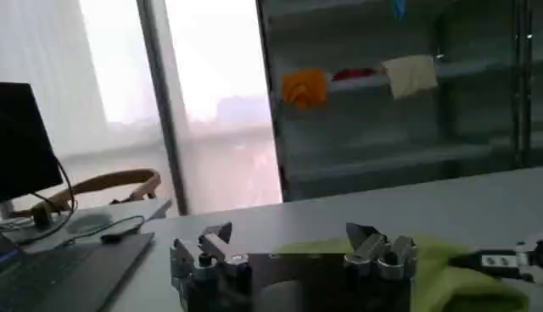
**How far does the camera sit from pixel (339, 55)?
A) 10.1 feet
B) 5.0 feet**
B

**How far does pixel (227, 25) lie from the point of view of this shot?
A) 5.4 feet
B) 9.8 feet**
A

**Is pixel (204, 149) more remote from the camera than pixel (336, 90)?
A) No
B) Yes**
B

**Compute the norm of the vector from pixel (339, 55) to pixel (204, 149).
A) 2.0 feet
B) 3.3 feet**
B

